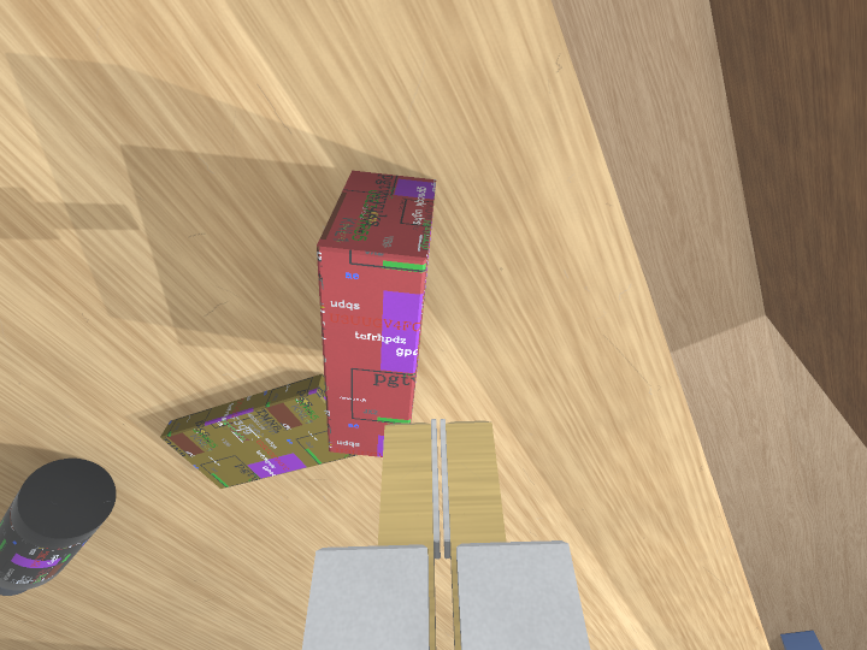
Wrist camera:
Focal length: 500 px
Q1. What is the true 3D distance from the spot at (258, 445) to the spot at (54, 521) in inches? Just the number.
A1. 4.7

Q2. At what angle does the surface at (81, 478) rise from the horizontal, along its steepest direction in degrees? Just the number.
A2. 90

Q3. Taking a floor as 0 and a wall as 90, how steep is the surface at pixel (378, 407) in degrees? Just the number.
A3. 0

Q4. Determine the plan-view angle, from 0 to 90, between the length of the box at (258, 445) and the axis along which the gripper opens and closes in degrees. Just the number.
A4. 23

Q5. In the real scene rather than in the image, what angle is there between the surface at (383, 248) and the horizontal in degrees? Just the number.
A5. 88

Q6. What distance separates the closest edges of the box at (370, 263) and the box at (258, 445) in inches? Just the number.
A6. 0.8

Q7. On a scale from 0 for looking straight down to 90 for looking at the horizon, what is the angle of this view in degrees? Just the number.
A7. 39

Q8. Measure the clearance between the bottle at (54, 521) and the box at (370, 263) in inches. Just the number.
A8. 7.1

